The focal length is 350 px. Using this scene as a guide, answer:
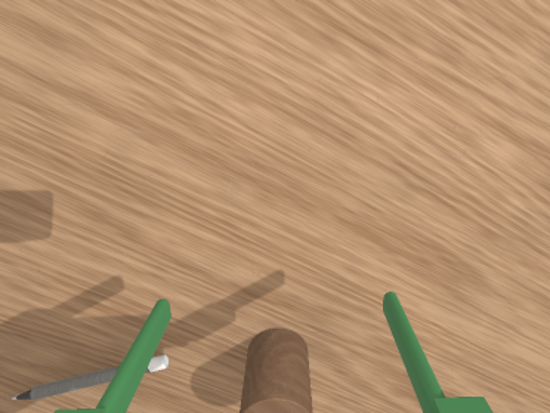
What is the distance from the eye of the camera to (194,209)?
0.243 meters

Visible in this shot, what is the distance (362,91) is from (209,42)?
97 mm

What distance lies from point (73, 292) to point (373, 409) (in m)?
0.265

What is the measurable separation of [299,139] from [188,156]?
0.073 m

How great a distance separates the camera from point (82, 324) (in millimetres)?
283

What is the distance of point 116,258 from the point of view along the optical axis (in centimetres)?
26.0

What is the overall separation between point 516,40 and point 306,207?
6.49 inches

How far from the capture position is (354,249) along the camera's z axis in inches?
9.92

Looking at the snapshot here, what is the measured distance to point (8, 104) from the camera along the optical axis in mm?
219

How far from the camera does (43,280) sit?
26.8 cm

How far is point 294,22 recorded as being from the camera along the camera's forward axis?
0.642 ft

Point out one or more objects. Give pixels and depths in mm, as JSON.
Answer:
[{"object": "cylinder", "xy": [277, 393], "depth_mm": 227}, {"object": "pen", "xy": [85, 381], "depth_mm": 293}]

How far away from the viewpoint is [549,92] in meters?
0.206

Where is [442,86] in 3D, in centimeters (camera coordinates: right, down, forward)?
(10.5, -7.5, 20.6)

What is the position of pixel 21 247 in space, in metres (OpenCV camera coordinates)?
(-0.179, 0.028, 0.258)
